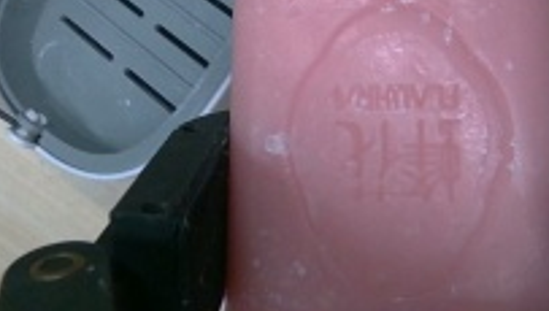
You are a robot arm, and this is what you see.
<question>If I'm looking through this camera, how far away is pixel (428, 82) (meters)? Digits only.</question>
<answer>0.084</answer>
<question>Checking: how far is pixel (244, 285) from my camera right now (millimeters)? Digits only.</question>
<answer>89</answer>
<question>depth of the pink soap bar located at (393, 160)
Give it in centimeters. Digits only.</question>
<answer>8.4</answer>
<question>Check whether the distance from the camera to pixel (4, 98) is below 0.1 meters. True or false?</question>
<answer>False.</answer>
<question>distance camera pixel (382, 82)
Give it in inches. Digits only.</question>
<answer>3.3</answer>
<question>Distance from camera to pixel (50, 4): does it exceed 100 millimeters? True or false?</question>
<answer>True.</answer>
